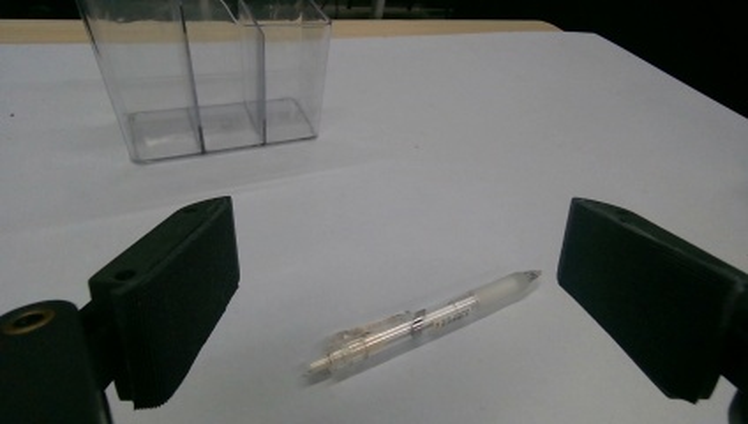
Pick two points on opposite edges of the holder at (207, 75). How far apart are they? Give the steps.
Actual size ≈ 12.7 cm
Opposite edges: (104, 81), (323, 81)
Apparent size = 323 − 104 = 219 px
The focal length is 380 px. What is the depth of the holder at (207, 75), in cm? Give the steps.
Depth = focal length × actual size ÷ apparent size = 380 × 12.7 ÷ 219 = 22.0 cm
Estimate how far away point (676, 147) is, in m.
0.383
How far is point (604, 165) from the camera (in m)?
0.328
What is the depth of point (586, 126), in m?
0.373
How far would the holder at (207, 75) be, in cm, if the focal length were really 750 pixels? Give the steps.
Depth = focal length × actual size ÷ apparent size = 750 × 12.7 ÷ 219 = 43.5 cm
